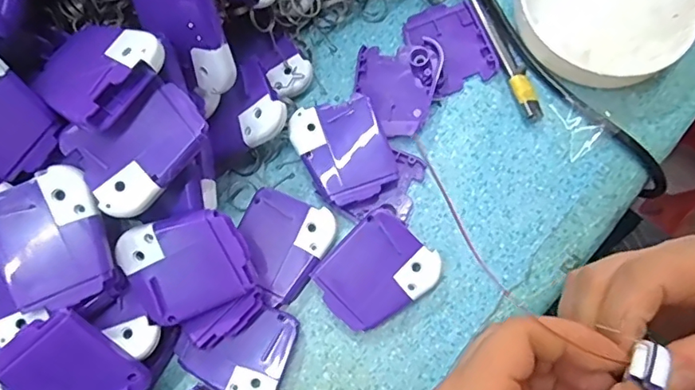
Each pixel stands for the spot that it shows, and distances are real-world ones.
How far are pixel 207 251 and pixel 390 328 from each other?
4.38 inches

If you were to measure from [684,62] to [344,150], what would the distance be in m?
0.223

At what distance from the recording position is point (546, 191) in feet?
1.017

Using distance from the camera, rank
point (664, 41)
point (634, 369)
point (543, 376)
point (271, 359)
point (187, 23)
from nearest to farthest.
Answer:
point (634, 369), point (543, 376), point (187, 23), point (271, 359), point (664, 41)

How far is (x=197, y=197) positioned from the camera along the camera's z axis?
265 millimetres

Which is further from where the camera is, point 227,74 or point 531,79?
point 531,79

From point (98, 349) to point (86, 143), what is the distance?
0.096 m

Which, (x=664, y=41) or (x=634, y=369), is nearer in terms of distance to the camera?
(x=634, y=369)

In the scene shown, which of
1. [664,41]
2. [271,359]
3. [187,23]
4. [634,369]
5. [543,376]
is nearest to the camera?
[634,369]

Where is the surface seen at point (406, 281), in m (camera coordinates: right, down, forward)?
(0.033, 0.048, 0.285)

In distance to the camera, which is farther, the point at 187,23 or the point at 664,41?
the point at 664,41

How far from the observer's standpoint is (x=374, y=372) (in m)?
0.286

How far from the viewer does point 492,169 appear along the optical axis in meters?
0.315

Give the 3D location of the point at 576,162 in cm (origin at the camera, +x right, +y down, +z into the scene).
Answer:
(13.8, -1.9, 31.2)

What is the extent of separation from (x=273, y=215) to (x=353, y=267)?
57 millimetres

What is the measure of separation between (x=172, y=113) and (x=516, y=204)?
20.0cm

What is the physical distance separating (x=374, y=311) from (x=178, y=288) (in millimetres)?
104

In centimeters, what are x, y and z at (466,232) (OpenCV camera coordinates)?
(7.1, 2.2, 30.6)

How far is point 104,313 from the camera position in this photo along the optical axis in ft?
0.856

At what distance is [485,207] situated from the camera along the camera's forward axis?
31.0cm

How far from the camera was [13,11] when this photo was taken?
0.244 m

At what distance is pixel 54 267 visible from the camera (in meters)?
0.243

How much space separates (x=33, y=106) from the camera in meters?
0.237
